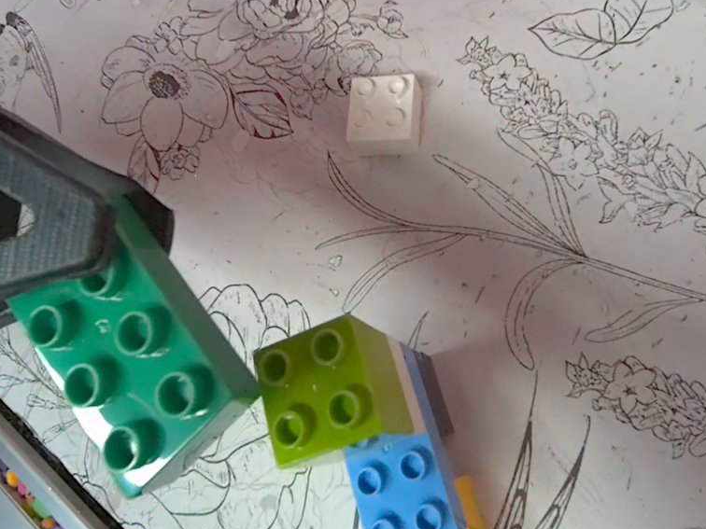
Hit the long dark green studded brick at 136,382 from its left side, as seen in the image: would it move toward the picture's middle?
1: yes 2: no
1: yes
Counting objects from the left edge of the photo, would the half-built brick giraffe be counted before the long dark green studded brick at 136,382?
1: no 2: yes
1: no
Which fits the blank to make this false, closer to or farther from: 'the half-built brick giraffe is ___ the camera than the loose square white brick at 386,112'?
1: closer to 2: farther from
2: farther from
